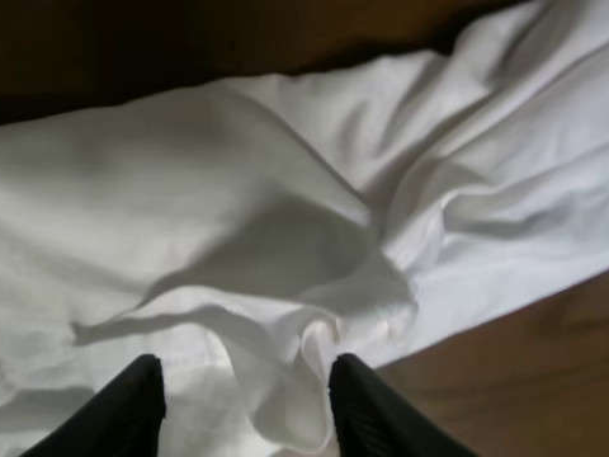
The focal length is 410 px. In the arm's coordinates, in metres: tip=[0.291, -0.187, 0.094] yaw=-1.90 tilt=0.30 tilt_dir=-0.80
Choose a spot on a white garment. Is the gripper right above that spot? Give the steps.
White garment: at (249, 226)
Spot straight below the gripper: (221, 281)
Gap right in the picture ≈ 0.013 m
Gap up in the picture ≈ 0.021 m
Picture right, in the arm's axes = (cos(yaw), sin(yaw)) = (cos(-1.90), sin(-1.90)) = (-0.323, -0.946)
Picture up, in the arm's axes = (-sin(yaw), cos(yaw)) = (0.946, -0.323)
Move = gap right × picture right + gap up × picture up = 0.013 × (-0.323, -0.946) + 0.021 × (0.946, -0.323) = (0.016, -0.019) m
New position = tip + move = (0.291, -0.187) + (0.016, -0.019) = (0.307, -0.206) m
Distance to move = √(0.016² + (-0.019)²) = 0.025 m
Lined up (within 0.02 m)? 0.025 ≥ 0.02, so no
